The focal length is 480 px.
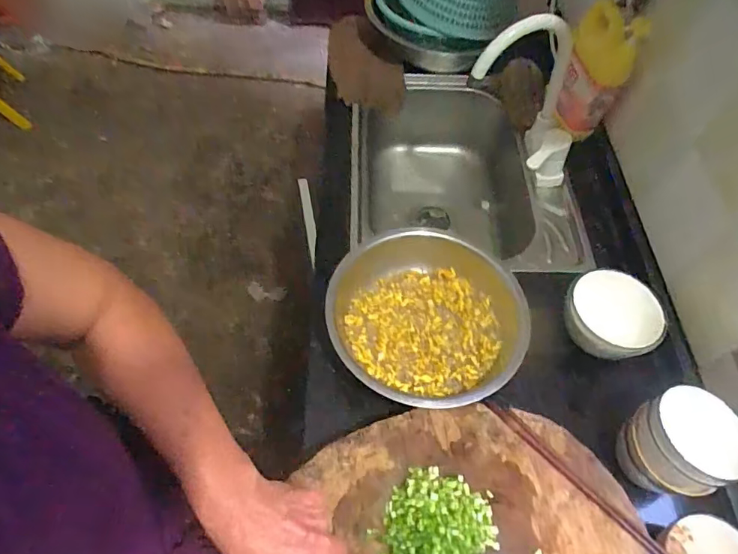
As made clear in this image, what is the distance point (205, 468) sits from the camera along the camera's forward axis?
14.70 inches

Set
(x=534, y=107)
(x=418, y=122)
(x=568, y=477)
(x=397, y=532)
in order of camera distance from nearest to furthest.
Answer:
(x=397, y=532)
(x=568, y=477)
(x=534, y=107)
(x=418, y=122)

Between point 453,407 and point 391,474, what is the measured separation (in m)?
0.109

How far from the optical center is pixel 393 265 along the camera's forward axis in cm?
77.7

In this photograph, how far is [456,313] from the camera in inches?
28.97

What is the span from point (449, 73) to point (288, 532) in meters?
0.914

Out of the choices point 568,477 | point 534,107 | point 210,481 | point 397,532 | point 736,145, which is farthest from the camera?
point 534,107

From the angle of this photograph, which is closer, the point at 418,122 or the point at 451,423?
the point at 451,423

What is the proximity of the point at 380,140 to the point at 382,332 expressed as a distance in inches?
21.65

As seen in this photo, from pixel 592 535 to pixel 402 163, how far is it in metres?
0.904

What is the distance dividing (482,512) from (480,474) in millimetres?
44

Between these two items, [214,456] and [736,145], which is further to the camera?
[736,145]

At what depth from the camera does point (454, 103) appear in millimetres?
1071

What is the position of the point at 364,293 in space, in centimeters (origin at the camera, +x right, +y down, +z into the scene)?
(-0.8, 2.6, 73.5)

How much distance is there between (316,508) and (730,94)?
2.700ft

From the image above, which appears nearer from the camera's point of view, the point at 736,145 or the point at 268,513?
the point at 268,513

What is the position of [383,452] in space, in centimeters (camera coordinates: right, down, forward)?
(1.7, 20.6, 56.2)

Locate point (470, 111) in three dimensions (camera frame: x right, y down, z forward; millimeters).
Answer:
(229, -372, 1073)

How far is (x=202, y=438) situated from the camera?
37.9 centimetres

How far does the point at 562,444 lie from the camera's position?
0.575 metres

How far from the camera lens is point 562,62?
0.841 m

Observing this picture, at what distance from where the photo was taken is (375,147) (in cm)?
111.1

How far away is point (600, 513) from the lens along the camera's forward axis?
53.7 centimetres
